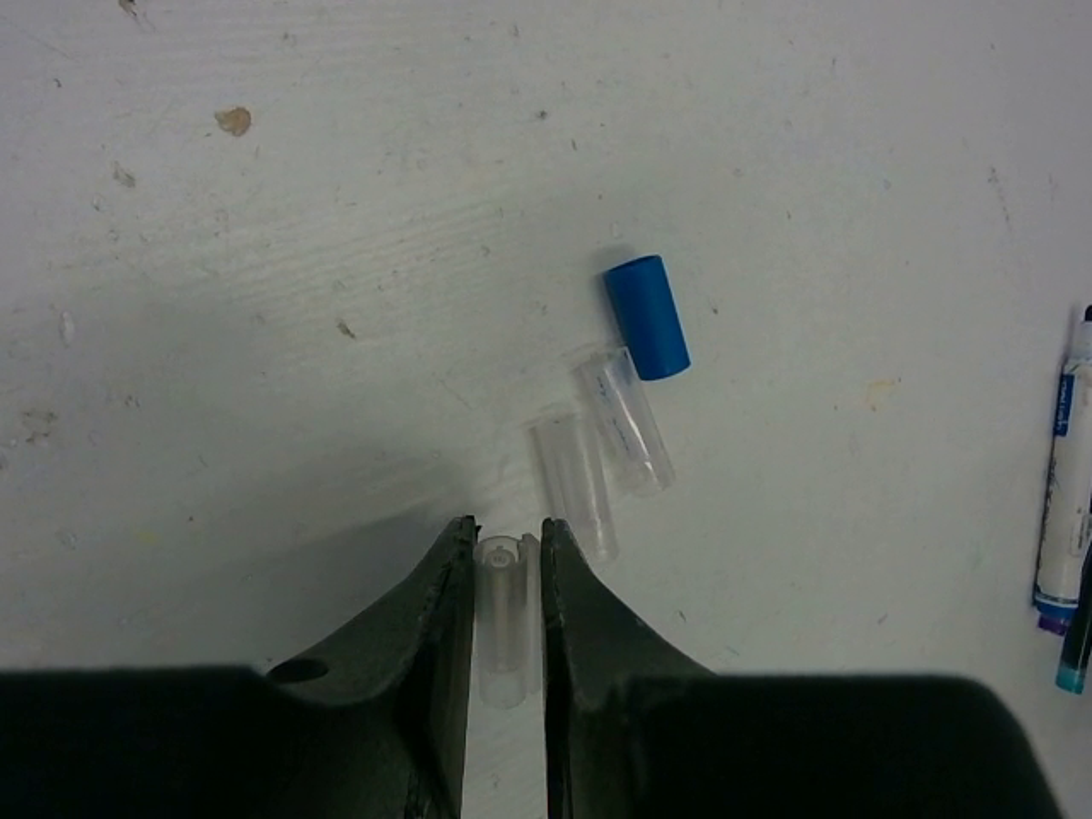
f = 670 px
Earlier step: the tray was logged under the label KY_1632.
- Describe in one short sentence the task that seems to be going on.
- The gripper seems to be picking up small plastic caps from a white surface.
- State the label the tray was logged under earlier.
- KY_1632
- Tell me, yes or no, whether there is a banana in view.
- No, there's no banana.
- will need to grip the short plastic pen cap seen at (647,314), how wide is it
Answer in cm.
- The short plastic pen cap seen at (647,314) measures 1.6 centimetres across.
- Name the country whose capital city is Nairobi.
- Nairobi is the capital of Kenya.
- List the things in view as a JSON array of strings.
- ["black gripper fingers", "clear plastic caps", "blue cap", "markers", "white surface"]
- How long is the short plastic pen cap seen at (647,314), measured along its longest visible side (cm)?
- In the real world, the longest dimension of the short plastic pen cap seen at (647,314) is about 3.2 centimetres.
